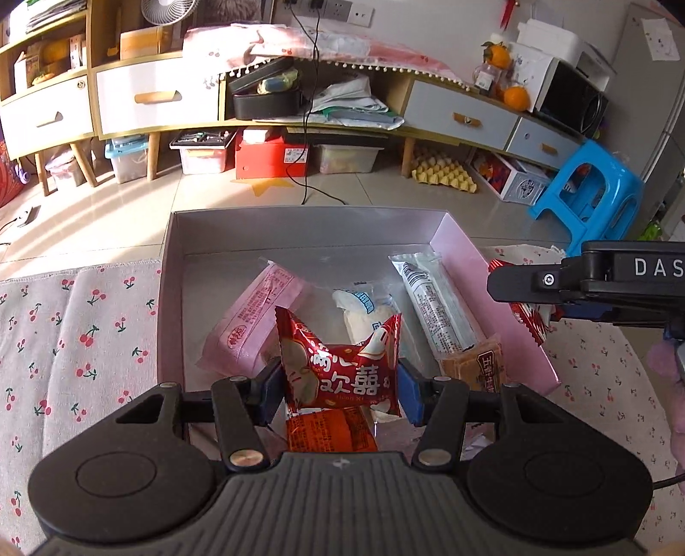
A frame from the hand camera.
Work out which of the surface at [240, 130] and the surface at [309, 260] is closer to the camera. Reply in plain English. The closer one is the surface at [309, 260].
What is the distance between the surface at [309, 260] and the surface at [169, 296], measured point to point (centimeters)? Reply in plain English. 12.3 centimeters or so.
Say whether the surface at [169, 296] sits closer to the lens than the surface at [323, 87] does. Yes.
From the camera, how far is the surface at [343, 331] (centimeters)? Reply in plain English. Somewhere near 21.5 centimeters.
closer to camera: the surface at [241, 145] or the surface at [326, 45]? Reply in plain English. I'd say the surface at [326, 45].
